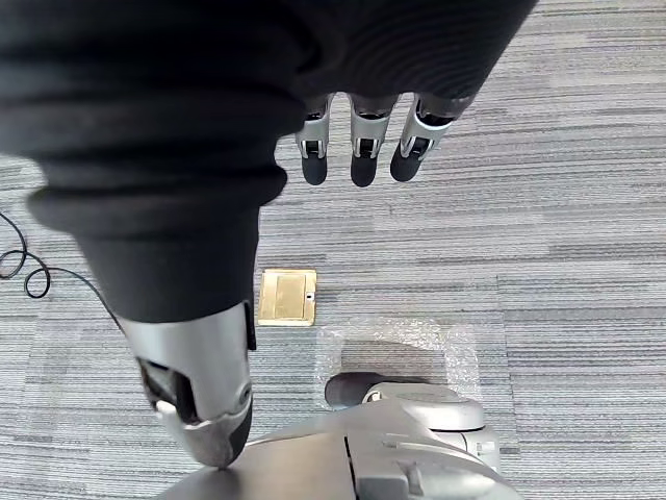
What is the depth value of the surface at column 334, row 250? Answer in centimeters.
66.3 cm.
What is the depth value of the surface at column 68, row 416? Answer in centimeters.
64.7 cm.
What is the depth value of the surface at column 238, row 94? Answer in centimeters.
4.2 cm.
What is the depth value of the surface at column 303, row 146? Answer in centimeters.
16.0 cm.
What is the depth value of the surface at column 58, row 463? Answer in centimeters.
62.1 cm.
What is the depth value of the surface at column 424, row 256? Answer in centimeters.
62.4 cm.
